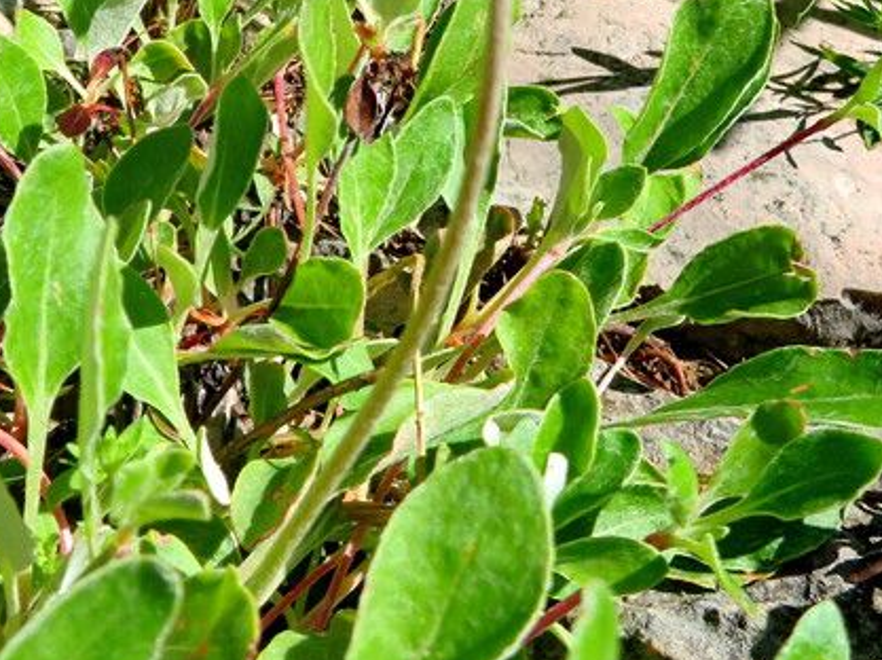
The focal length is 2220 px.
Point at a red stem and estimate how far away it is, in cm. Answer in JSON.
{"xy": [654, 227], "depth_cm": 40.4}
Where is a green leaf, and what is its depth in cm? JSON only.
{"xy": [47, 288], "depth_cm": 31.9}
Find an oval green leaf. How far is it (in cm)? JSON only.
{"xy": [825, 390], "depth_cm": 35.7}
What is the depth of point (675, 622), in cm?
37.2
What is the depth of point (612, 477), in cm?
33.0
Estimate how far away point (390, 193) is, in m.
0.371
